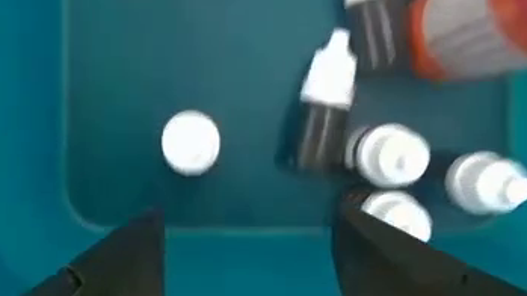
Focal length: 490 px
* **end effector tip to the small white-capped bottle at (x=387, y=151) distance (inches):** 2
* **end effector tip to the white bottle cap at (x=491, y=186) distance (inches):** 3
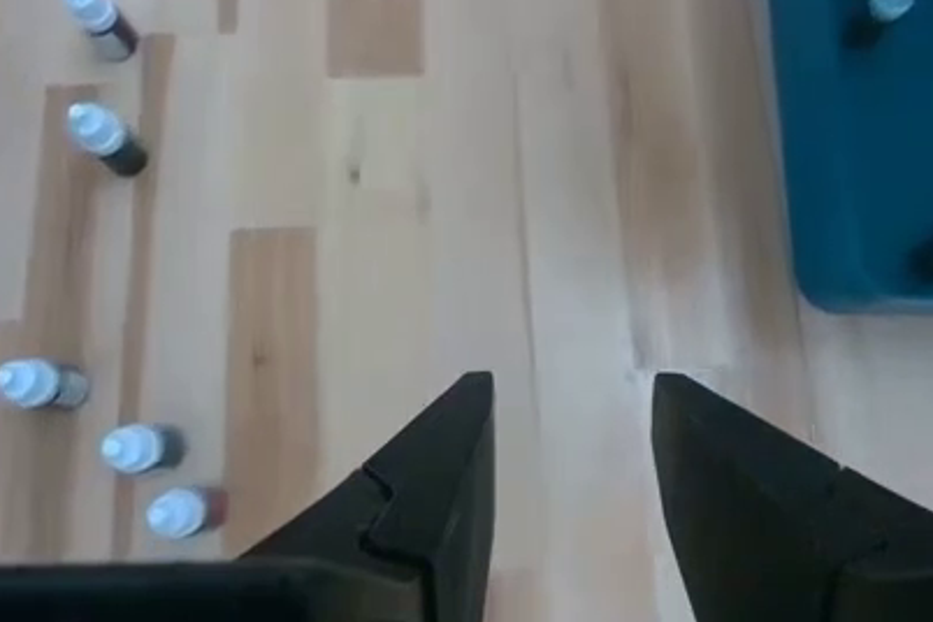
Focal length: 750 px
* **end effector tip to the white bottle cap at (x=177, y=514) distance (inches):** 9
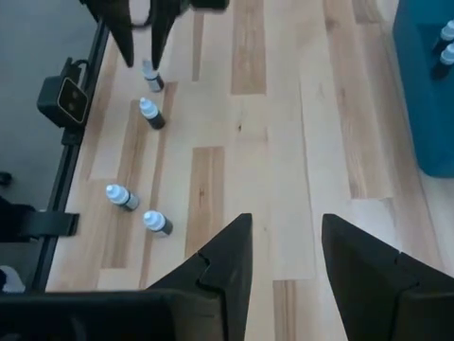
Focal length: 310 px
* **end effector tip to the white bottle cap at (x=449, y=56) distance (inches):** 14
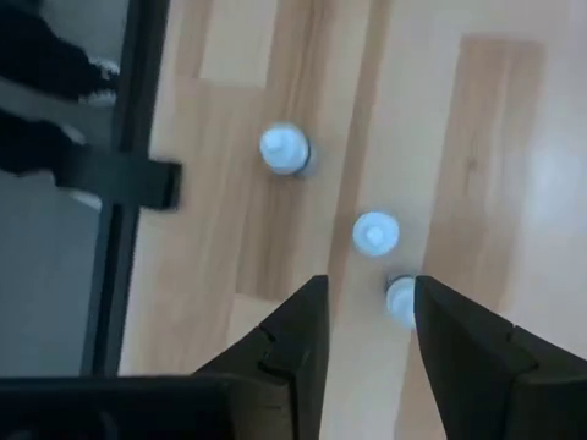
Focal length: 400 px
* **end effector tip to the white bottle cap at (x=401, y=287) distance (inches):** 2
